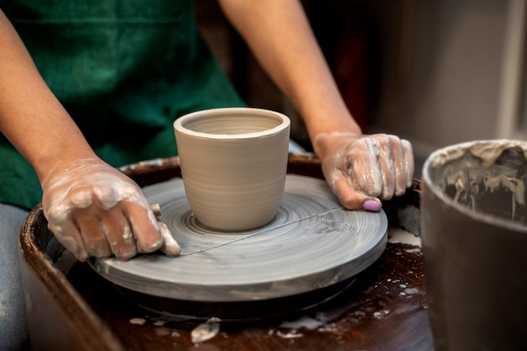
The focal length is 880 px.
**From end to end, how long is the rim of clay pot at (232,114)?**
Roughly 11.8cm at its longest.

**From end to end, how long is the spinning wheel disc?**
Roughly 27.1cm at its longest.

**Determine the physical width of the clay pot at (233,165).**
Close to 10.3cm.

